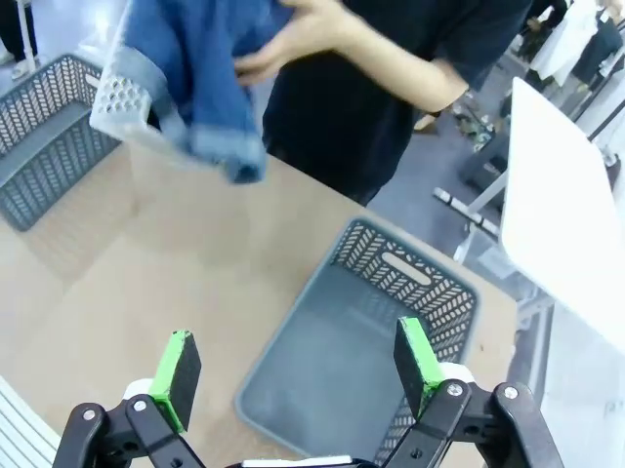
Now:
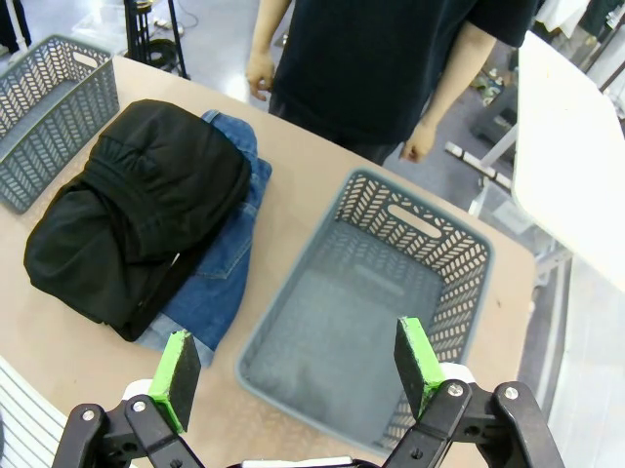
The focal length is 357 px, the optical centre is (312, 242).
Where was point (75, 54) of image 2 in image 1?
[88, 76]
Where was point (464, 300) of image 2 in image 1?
[450, 345]
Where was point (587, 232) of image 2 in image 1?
[569, 279]
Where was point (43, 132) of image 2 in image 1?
[53, 152]
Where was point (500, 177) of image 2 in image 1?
[486, 224]
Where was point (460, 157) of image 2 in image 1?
[448, 202]
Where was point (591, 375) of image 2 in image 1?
[570, 416]
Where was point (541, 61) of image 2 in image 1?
[532, 112]
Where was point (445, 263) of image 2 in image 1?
[433, 309]
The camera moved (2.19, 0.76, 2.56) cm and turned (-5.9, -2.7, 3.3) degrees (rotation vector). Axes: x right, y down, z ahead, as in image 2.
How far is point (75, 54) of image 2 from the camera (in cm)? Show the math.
In image 1: (88, 76)
Lens distortion: too large to triangulate
Depth: about 50.1 cm
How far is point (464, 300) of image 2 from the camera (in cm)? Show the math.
In image 1: (450, 345)
Lens distortion: too large to triangulate
Depth: about 43.5 cm
